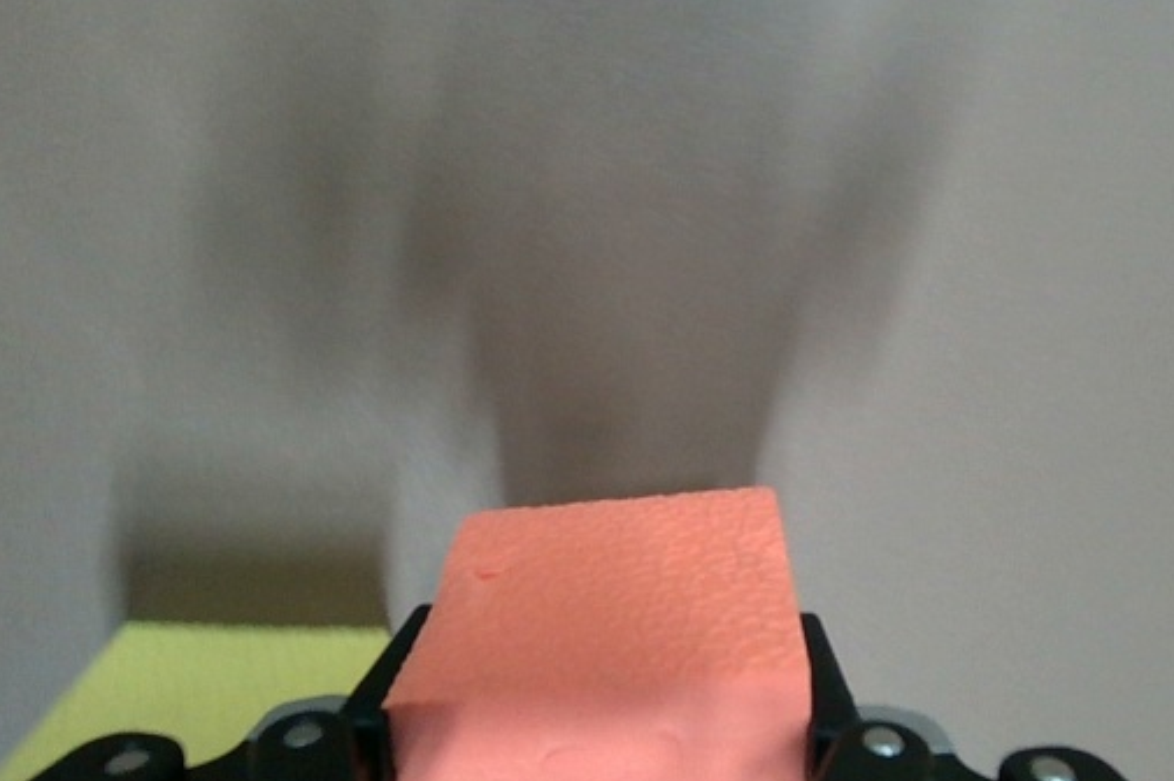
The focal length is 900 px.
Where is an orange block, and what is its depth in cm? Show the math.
Position in the image: (603, 693)
Opposite edges: (392, 716), (807, 684)
Size in pixels = sqrt((807 - 392)^2 + (716 - 684)^2) = 416 px
Real size ≈ 5.6 cm
Distance = focal length * real size / size in pixels = 900 * 5.6 / 416 = 12.1 cm
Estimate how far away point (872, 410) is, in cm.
20.2
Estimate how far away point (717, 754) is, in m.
0.121
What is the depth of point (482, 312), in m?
0.190
